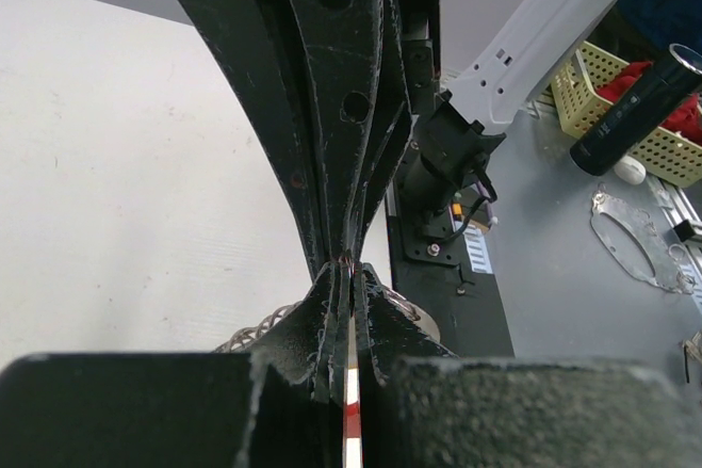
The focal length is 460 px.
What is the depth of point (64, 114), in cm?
48.4
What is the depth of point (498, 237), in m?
0.59
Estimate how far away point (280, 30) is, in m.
0.12
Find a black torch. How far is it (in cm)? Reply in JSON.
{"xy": [679, 74], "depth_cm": 62.0}
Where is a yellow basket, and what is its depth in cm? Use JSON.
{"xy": [675, 159], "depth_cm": 79.9}
